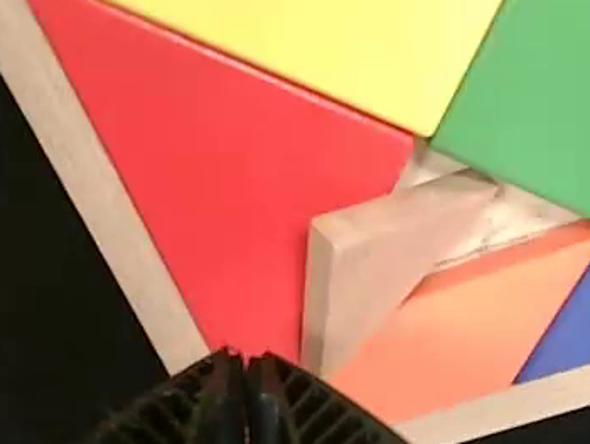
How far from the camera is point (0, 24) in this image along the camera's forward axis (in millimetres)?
124

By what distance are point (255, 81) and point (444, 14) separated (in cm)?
3.1

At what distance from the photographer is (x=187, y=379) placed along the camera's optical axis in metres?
0.117

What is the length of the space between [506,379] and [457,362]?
0.034 ft

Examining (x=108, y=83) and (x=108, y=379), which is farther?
(x=108, y=379)

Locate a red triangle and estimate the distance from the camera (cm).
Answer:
(213, 176), 13.1 cm

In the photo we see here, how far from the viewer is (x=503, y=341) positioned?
0.461 ft

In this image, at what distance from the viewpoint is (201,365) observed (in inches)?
4.76

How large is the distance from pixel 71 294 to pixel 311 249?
0.050 m

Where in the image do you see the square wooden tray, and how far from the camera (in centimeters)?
(115, 238), 13.7 centimeters

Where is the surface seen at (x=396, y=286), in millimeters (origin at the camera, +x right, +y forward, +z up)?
(18, 134, -11)

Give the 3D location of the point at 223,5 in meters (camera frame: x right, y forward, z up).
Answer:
(-0.011, 0.121, 0.033)

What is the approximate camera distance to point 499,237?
0.137 metres

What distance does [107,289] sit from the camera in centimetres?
14.7

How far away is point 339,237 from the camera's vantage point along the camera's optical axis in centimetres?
12.5

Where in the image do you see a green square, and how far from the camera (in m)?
[582, 73], 0.124 m

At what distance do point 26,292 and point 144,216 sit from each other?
0.105 ft

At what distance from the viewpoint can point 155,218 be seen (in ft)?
0.441

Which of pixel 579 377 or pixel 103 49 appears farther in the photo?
pixel 579 377
